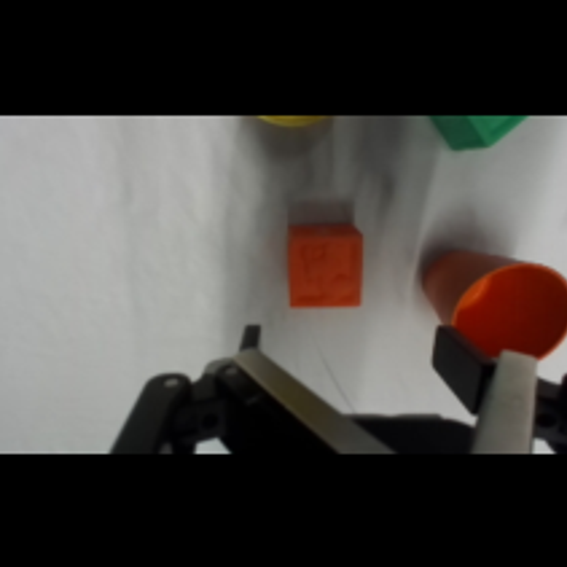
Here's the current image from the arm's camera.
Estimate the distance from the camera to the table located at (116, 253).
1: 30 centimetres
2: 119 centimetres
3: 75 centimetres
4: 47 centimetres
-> 1
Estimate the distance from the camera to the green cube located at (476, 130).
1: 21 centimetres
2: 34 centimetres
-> 1
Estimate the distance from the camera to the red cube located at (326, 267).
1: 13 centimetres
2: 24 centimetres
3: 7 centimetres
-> 2
